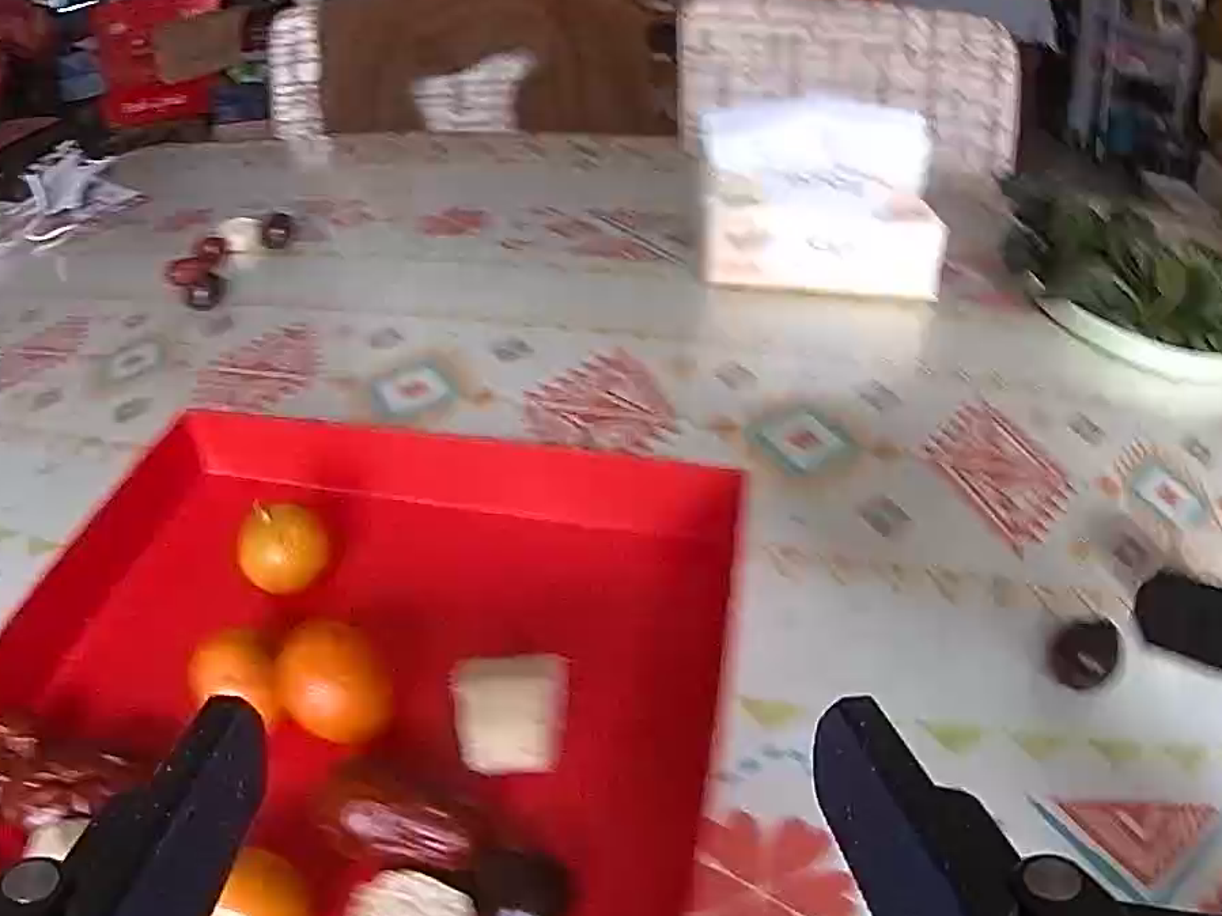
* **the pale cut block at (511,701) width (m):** 0.03
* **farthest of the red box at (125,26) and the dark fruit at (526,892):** red box
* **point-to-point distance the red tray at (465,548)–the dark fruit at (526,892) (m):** 0.15
